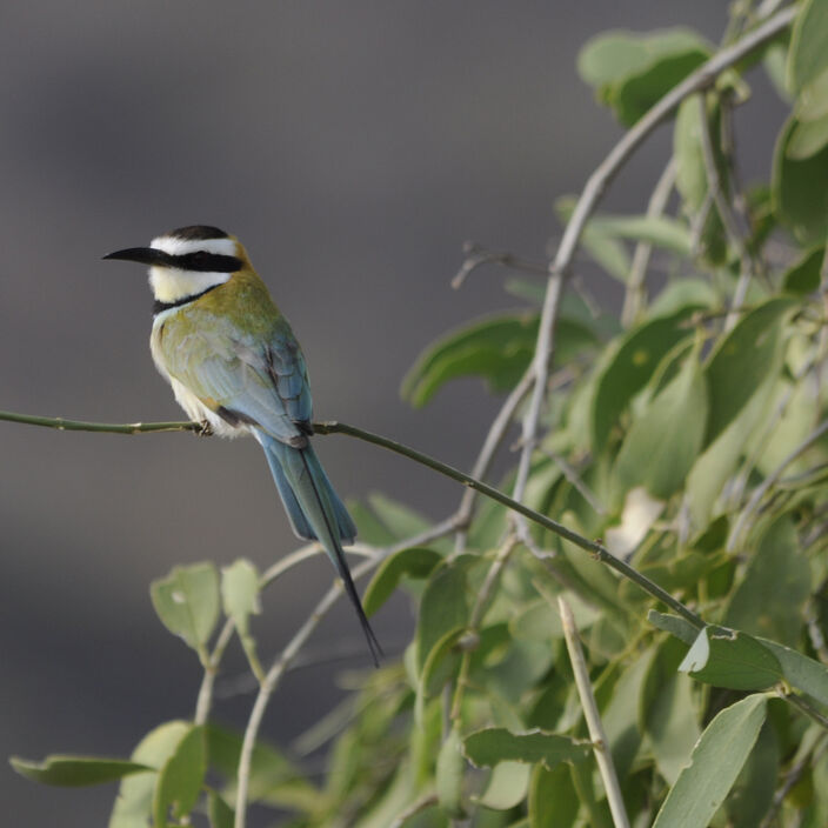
Compute the real length of the green leaf near column 488, row 354. Use a full sentence.
The physical length of the green leaf near column 488, row 354 comes to roughly 9.7 cm.
Width of the green leaf near column 488, row 354 please. Use a full sentence.
Side to side, the width of the green leaf near column 488, row 354 is about 3.5 cm.
Hey, how wide's the bird? Tell me briefly.
The estimated width of the bird is 5.6 cm.
what is distance of the green leaf near column 488, row 354 to the camera
Use a full sentence.
Seen from the camera, the green leaf near column 488, row 354 lies at a depth of 108.1 cm.
Which object has the greater depth, the bird or the thin bare branch near column 645, row 249? Use a full sentence.
Of the bird and the thin bare branch near column 645, row 249, the one with the larger depth is the thin bare branch.
